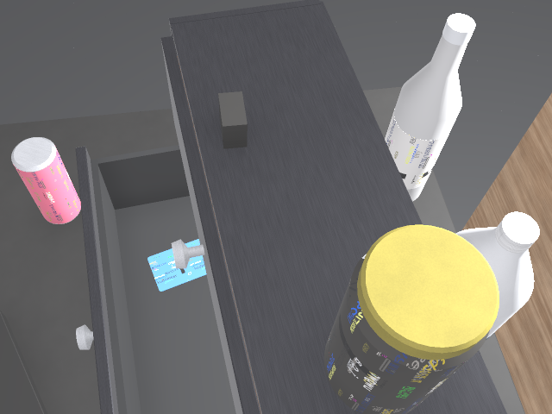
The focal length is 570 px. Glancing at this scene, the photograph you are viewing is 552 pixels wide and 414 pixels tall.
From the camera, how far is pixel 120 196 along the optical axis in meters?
0.777

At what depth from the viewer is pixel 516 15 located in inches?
97.35

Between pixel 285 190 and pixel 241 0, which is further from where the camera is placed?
pixel 241 0

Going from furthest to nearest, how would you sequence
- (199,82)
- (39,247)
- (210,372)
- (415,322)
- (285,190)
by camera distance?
1. (39,247)
2. (210,372)
3. (199,82)
4. (285,190)
5. (415,322)

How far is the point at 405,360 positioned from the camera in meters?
0.283

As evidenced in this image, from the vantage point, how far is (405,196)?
480 mm

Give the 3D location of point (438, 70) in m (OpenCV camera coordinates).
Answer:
(0.184, -0.155, 0.647)

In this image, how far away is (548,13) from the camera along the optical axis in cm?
248.9

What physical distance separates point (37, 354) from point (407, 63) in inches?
76.24

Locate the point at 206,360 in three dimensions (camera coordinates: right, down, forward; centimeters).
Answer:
(-8.4, 18.7, 69.5)

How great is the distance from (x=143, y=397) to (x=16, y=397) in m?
0.142

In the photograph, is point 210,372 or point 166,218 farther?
point 166,218

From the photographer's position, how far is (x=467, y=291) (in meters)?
0.284

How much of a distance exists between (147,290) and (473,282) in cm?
52.9

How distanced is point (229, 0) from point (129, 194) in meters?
1.868

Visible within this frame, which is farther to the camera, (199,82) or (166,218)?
(166,218)

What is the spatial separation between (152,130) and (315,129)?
445 mm

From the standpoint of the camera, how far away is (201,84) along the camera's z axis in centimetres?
53.6

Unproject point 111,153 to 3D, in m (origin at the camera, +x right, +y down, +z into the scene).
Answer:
(-0.248, -0.080, 0.865)

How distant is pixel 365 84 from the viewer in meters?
2.214

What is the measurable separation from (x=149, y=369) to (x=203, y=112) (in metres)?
0.338

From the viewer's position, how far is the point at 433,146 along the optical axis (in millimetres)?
727

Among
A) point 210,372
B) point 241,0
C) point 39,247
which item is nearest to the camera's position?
point 210,372
